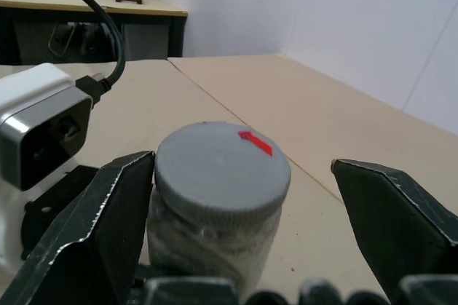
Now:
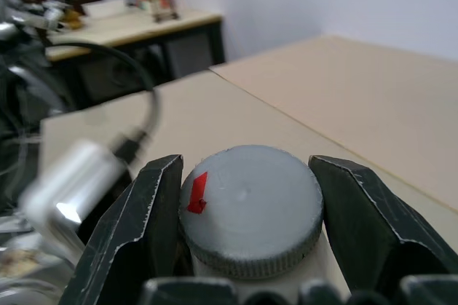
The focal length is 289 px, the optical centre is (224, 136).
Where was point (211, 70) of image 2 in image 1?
[168, 60]
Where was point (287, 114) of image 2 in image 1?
[236, 114]
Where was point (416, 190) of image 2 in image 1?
[340, 199]
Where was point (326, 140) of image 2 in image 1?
hidden
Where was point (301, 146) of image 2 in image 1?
hidden
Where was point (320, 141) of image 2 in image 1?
hidden
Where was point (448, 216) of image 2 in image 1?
hidden
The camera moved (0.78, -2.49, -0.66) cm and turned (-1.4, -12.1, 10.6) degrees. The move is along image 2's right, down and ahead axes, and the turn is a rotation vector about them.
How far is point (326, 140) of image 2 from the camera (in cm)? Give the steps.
In image 1: hidden, so can't triangulate
Depth ≈ 40.5 cm
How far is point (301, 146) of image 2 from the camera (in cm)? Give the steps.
In image 1: hidden, so can't triangulate
Depth ≈ 40.0 cm
